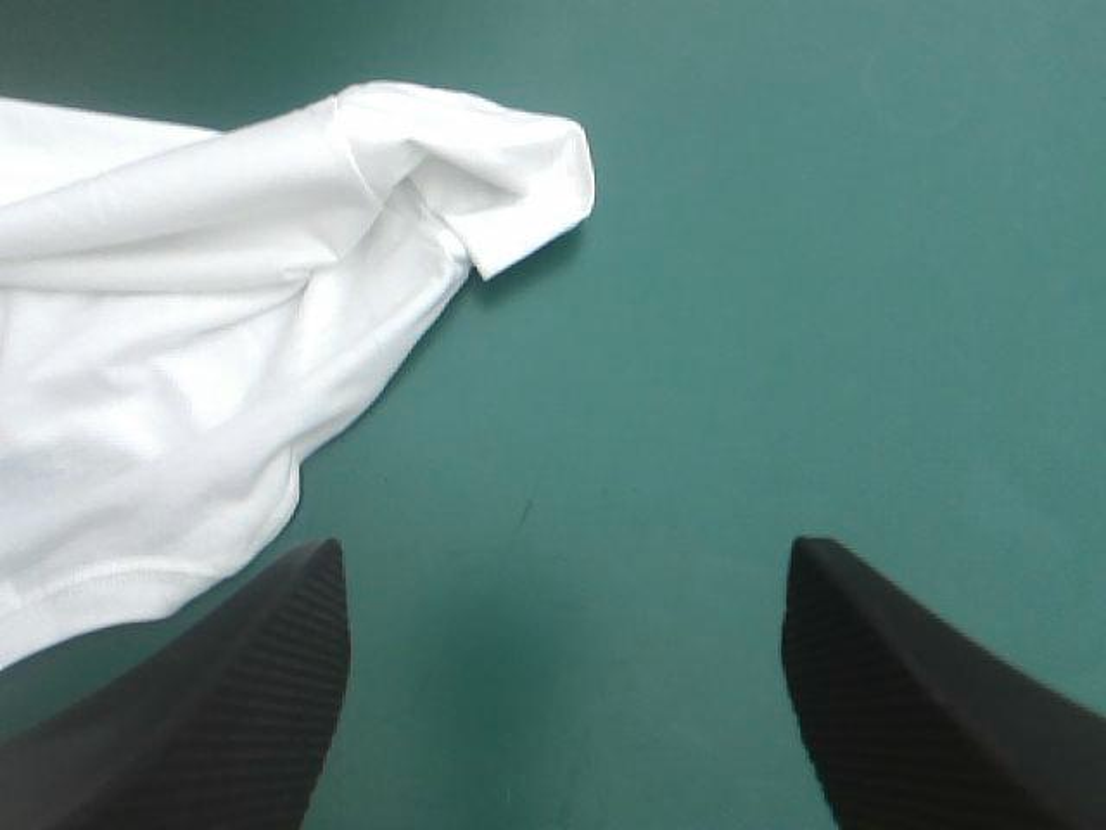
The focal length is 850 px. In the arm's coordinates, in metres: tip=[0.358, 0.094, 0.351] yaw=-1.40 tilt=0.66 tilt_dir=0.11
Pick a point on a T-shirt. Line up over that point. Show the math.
T-shirt: pixel (216, 293)
Where the gripper would land: (516, 625)
Error right in the image: about -0.147 m
Error up in the image: about 0.148 m
Image right, in the arm's axes = (cos(yaw), sin(yaw)) = (cos(-1.40), sin(-1.40)) = (0.170, -0.985)
Image up, in the arm's axes = (-sin(yaw), cos(yaw)) = (0.985, 0.170)
Move = error right * image right + error up * image up = -0.147 * (0.170, -0.985) + 0.148 * (0.985, 0.170) = (0.121, 0.170) m
Target = tip + move = (0.358, 0.094) + (0.121, 0.170) = (0.479, 0.264) m
Length of the move = sqrt(0.121^2 + 0.170^2) = 0.209 m
Lined up already (within 0.02 m)? 0.209 >= 0.02, so no
